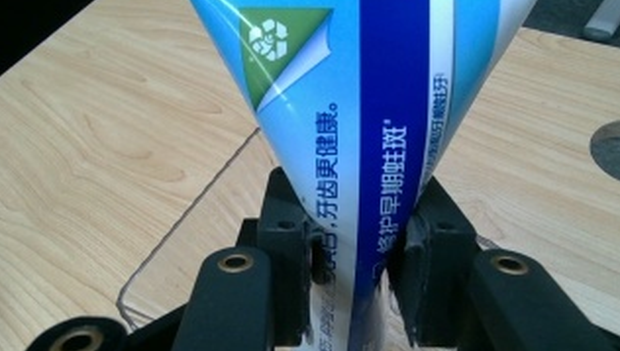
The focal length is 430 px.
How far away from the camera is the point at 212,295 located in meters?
0.065

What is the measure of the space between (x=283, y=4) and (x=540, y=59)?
0.304m

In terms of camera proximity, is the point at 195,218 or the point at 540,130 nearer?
the point at 195,218

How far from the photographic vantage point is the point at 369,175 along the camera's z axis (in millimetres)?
76

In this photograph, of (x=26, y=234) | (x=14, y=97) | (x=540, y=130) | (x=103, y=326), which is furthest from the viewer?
(x=14, y=97)

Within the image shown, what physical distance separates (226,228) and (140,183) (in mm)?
174

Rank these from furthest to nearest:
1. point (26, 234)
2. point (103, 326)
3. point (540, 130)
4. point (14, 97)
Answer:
1. point (14, 97)
2. point (26, 234)
3. point (540, 130)
4. point (103, 326)

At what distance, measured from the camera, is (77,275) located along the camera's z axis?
289 mm

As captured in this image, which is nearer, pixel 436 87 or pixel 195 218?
pixel 436 87

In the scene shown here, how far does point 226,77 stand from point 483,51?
0.327 m

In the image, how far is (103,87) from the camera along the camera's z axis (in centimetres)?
40.1

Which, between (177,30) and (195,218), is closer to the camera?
(195,218)

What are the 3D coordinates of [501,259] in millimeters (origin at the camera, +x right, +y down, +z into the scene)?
(34, 15, 75)

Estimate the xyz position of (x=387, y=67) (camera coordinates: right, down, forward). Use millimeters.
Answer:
(12, -17, 67)

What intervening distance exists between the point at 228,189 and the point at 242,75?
10.3 centimetres

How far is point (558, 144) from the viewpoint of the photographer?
0.266 metres

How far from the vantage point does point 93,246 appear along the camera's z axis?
0.983 feet

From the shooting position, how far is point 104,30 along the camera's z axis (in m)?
0.458

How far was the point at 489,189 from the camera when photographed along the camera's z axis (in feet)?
0.850

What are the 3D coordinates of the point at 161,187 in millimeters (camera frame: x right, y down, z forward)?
(-110, 9, 317)

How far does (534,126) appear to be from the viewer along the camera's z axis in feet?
0.909

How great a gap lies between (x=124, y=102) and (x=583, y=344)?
0.394 meters
